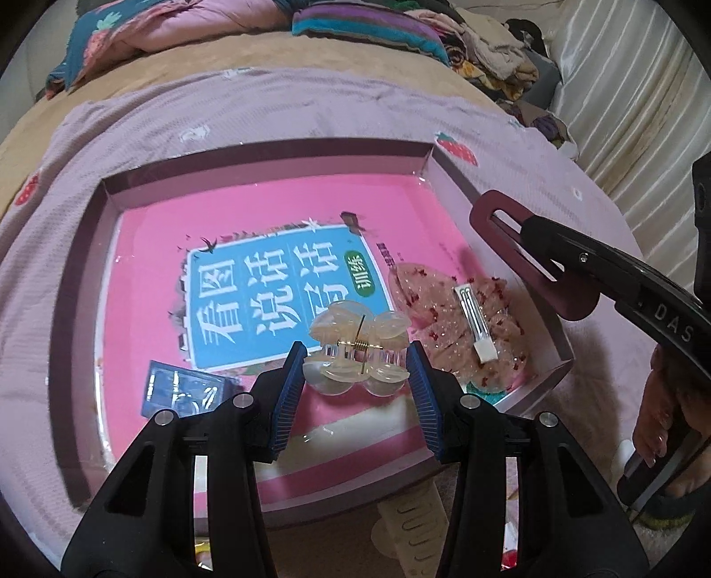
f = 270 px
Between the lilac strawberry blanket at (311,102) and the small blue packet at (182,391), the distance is 34.1 cm.
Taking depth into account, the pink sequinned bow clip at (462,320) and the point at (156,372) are 15.9 cm apart.
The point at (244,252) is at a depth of 16.7 cm.
